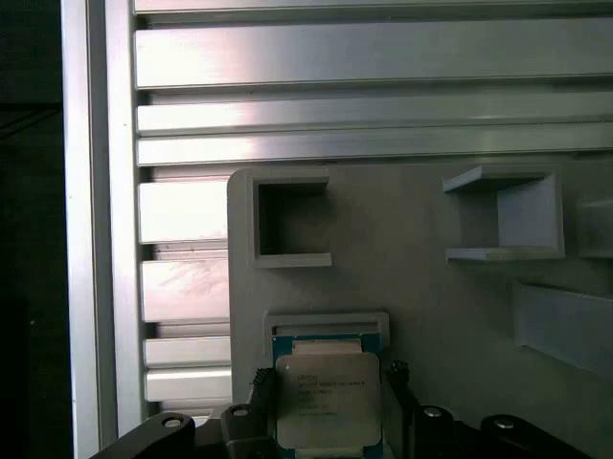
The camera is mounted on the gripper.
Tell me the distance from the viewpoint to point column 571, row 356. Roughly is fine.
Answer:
Looks like 15 cm.
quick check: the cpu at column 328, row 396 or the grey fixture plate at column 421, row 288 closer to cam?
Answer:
The closer one is the cpu.
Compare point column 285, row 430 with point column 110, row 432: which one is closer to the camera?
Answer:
Should be point column 285, row 430.
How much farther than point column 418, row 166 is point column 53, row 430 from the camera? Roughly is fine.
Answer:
Roughly 82 cm.
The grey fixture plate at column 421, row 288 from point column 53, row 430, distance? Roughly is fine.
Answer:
Approximately 121 cm.
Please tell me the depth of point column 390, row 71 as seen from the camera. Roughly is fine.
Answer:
20 cm from the camera.
